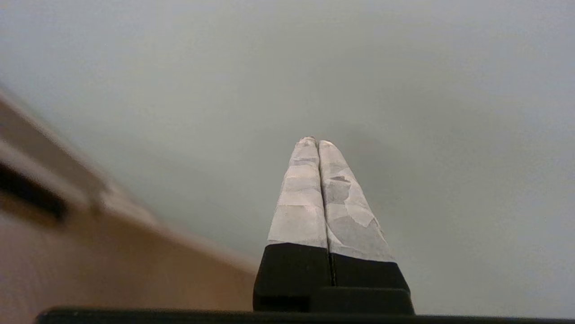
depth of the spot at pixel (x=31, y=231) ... 0.960 meters
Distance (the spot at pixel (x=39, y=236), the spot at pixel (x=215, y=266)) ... 0.614 meters
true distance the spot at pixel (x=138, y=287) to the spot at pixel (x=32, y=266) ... 0.362 meters
